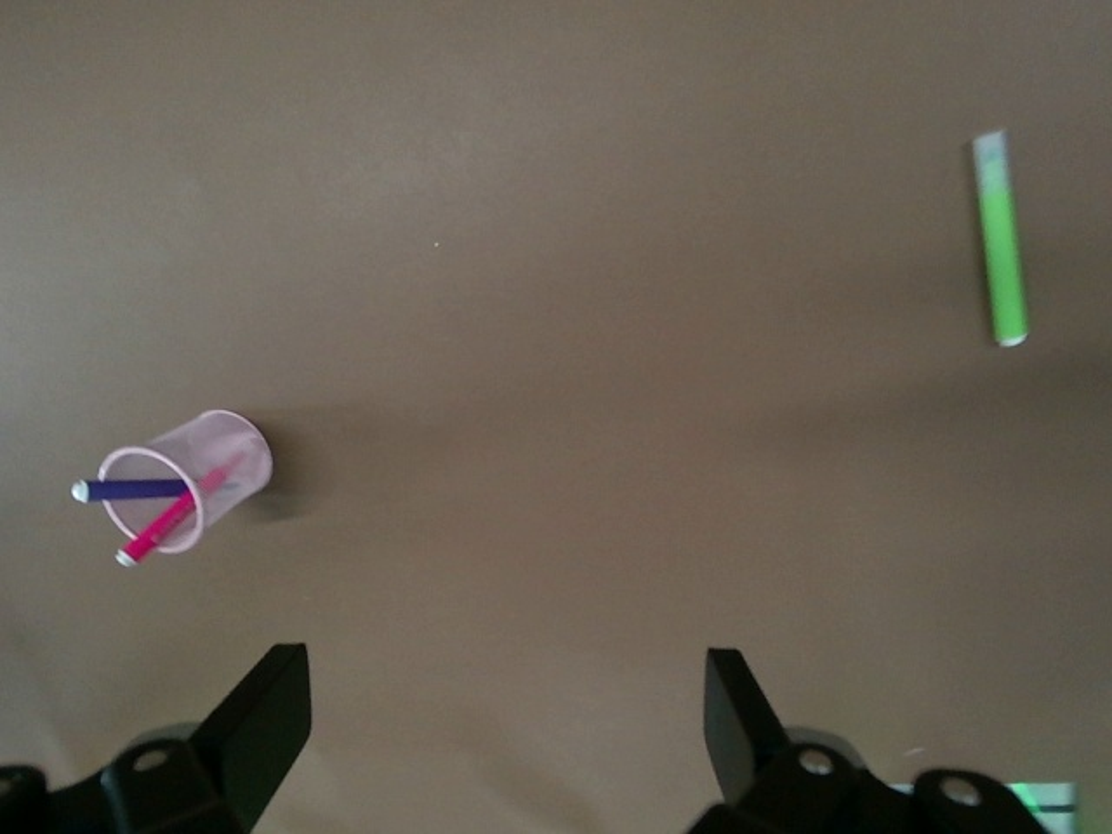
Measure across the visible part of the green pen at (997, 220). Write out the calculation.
Actual size ≈ 13.2 cm
Edge pixels: (988, 134), (1012, 344)
Size in pixels = √((1012 − 988)² + (344 − 134)²) = 211 px
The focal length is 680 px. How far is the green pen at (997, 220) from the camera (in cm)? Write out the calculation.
Depth = focal length × actual size / size in pixels = 680 × 13.2 / 211 = 42.5 cm
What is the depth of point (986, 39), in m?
0.387
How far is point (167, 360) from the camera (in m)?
0.585
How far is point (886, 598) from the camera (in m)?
0.520
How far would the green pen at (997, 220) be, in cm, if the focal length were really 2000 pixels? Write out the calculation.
Depth = focal length × actual size / size in pixels = 2000 × 13.2 / 211 = 125.1 cm
